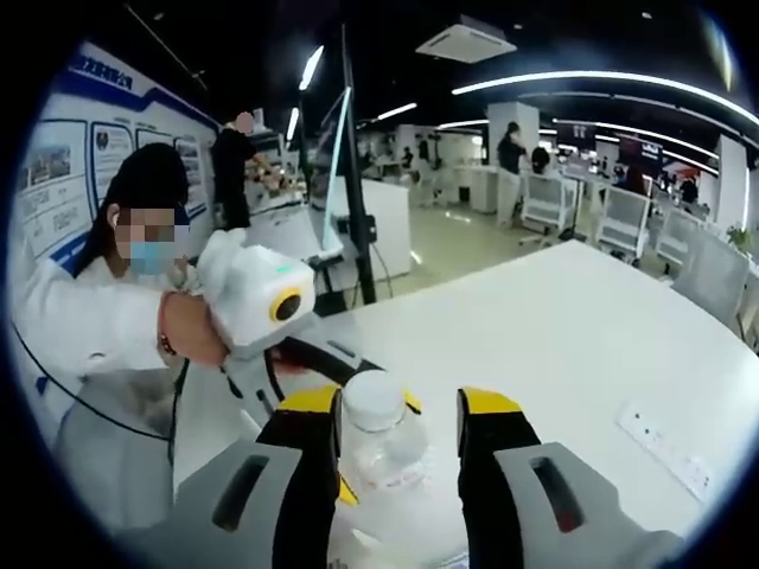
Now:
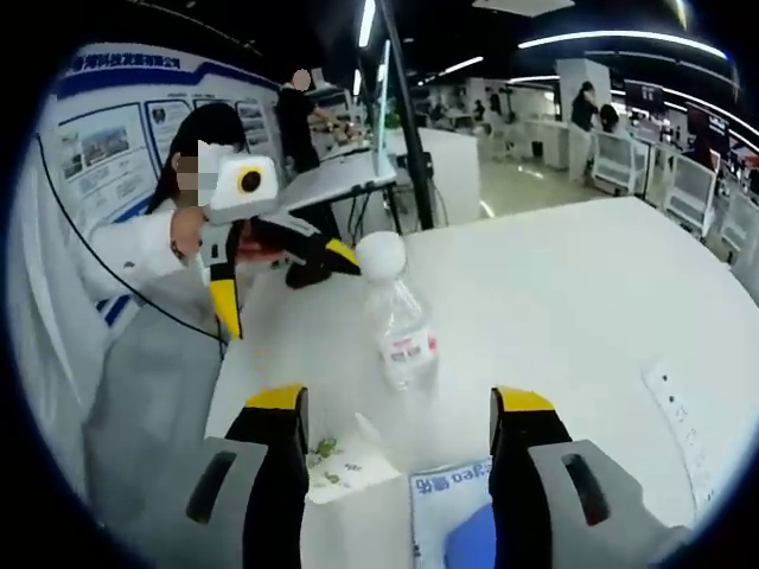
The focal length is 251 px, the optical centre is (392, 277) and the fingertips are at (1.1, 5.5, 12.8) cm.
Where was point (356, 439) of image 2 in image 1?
[359, 555]
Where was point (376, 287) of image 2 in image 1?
[372, 435]
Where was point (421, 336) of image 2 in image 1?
[417, 465]
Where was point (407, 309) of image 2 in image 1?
[403, 452]
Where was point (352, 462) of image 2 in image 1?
out of view
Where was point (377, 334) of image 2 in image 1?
[370, 472]
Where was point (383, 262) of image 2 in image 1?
[379, 417]
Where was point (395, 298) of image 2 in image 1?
[389, 442]
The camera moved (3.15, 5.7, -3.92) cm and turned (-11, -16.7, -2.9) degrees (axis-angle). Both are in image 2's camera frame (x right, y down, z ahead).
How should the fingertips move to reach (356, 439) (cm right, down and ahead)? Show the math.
Match in image 1: (359, 555)
Lens distortion: too large to triangulate
Estimated depth ≈ 18.8 cm
Right of the camera ≈ -3.2 cm
Down from the camera ≈ 14.4 cm
From the fingertips = (right, down, depth) - fingertips = (-3.2, 14.4, 18.8) - (1.1, 5.5, 12.8) = (-4.3, 8.9, 6.0) cm
Would closing now pinch that exact spot? no
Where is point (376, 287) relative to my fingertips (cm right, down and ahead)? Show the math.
Match in image 1: (372, 435)
Lens distortion: too large to triangulate
Estimated depth ≈ 17.4 cm
Right of the camera = (x - centre x) * depth / focal length = (376 - 392) * 17.4 / 251 = -1.1 cm
Down from the camera = (y - centre y) * depth / focal length = (287 - 277) * 17.4 / 251 = 0.7 cm
From the fingertips = (right, down, depth) - fingertips = (-1.1, 0.7, 17.4) - (1.1, 5.5, 12.8) = (-2.2, -4.8, 4.6) cm
Would closing now pinch that exact spot? no
